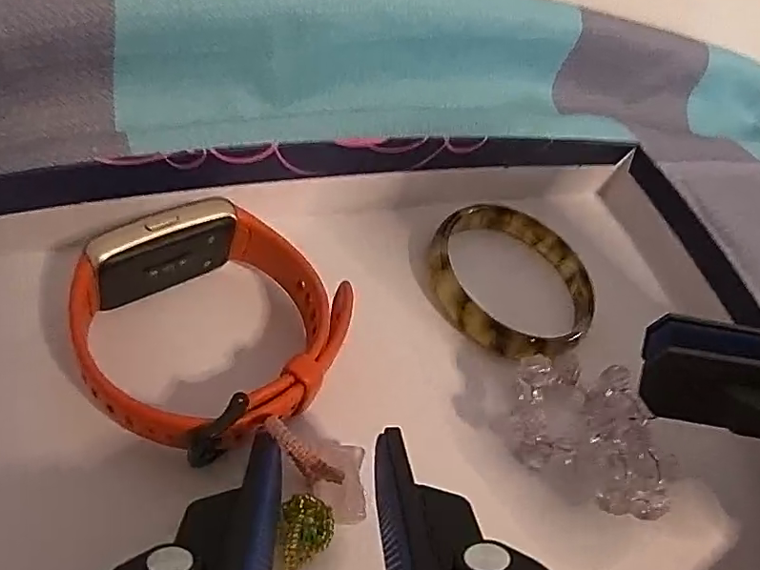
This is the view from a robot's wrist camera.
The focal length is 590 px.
Q1. To wedge a folded napkin into the gap between the small gold charm at pixel [306, 514] and the orange smartwatch at pixel [174, 248], which side of the small gold charm at pixel [306, 514] should it go against, from the camera's view: left or right?
A1. Left

Q2. If image x increased to the left instead, would the x of the small gold charm at pixel [306, 514] minus the x of the orange smartwatch at pixel [174, 248] be negative or positive?
A2. Negative

Q3. To crop the orange smartwatch at pixel [174, 248] out of the photo while keeping the small gold charm at pixel [306, 514], which edge should you trim from: top or bottom?
A3. Top

